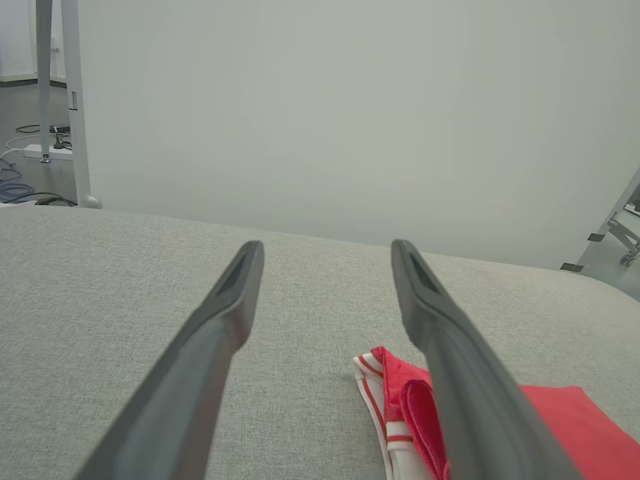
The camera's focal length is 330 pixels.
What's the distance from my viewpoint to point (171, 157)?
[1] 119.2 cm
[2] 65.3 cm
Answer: 2
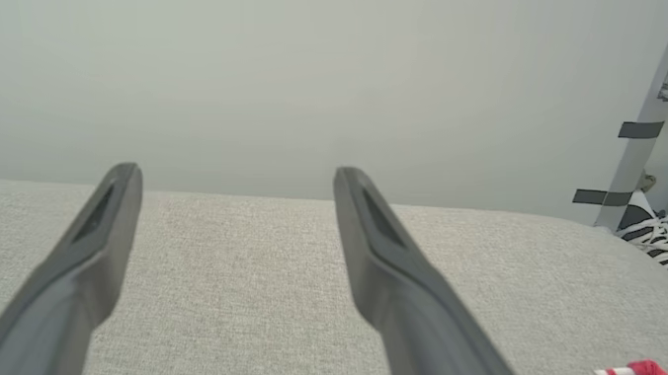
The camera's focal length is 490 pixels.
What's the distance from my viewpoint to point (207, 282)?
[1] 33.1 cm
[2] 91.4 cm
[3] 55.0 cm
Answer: 1
